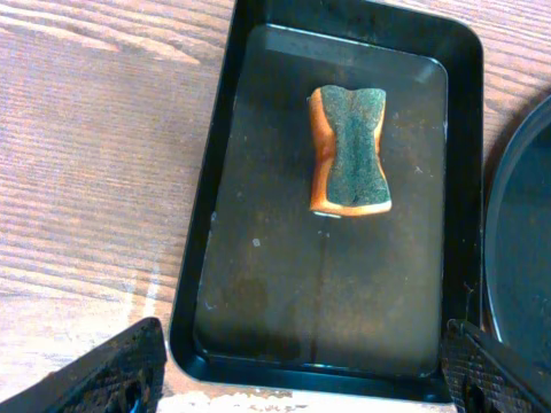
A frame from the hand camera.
Q: i need the depth for the spot at pixel (178, 311)
Options: 221 millimetres | 108 millimetres | 53 millimetres
A: 221 millimetres
Q: What's the spatial distance between the spot at pixel (542, 231) and the spot at pixel (527, 277)?
Options: 20 millimetres | 14 millimetres | 41 millimetres | 29 millimetres
A: 41 millimetres
Q: What's the camera's distance to the spot at pixel (169, 211)?
Options: 263 millimetres | 500 millimetres
A: 263 millimetres
Q: how far is the spot at pixel (169, 211) from the spot at pixel (289, 348) in real life
Options: 123 millimetres | 78 millimetres | 31 millimetres | 50 millimetres
A: 123 millimetres
Q: depth of the spot at pixel (375, 264)
Options: 180 millimetres | 264 millimetres | 388 millimetres | 569 millimetres
A: 264 millimetres
Q: depth from camera for the spot at pixel (527, 277)
Options: 270 millimetres | 63 millimetres | 31 millimetres | 131 millimetres
A: 270 millimetres
